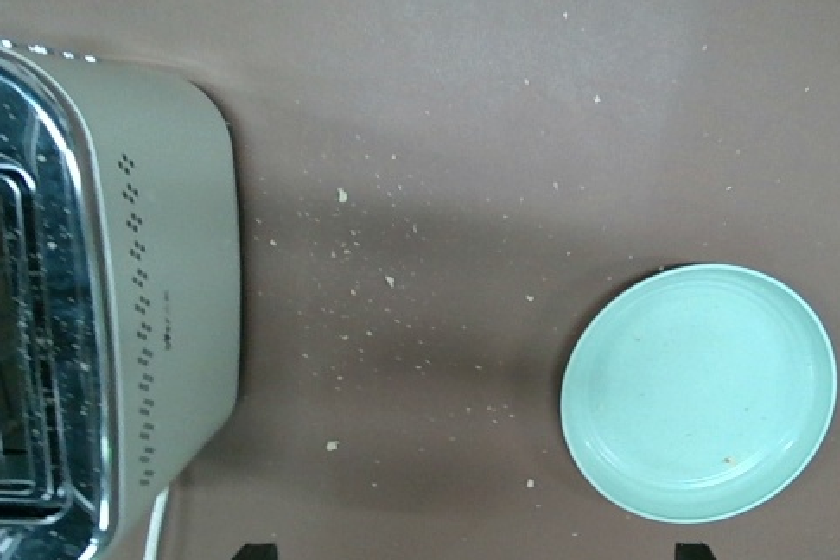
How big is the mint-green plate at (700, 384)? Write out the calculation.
Physical size ≈ 20.0 cm
Opposite edges: (601, 492), (796, 296)
Apparent size = √((796 − 601)² + (492 − 296)²) = 276 px
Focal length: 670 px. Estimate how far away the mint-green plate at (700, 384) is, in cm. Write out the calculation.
Distance from the camera = focal length × physical size / apparent size = 670 × 20.0 / 276 = 48.6 cm
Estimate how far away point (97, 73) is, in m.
0.311
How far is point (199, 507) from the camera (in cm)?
50.6
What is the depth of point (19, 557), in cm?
30.7
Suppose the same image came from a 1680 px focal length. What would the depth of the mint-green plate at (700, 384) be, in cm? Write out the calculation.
Distance from the camera = focal length × physical size / apparent size = 1680 × 20.0 / 276 = 121.7 cm
